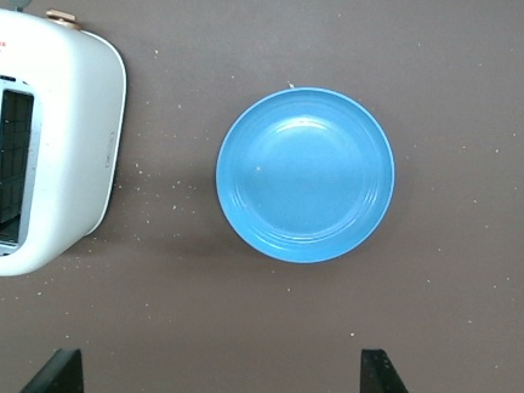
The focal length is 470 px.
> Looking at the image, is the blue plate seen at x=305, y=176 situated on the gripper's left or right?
Right.
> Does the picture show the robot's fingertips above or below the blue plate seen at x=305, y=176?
Below.
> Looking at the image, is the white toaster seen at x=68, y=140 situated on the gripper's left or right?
Left.
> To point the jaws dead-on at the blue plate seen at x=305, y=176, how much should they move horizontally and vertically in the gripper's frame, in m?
0.069 metres to the right and 0.034 metres up.
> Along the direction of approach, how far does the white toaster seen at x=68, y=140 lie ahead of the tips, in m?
Approximately 0.228 metres.
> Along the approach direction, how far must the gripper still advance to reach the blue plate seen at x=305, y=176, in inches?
Approximately 15.0 inches.
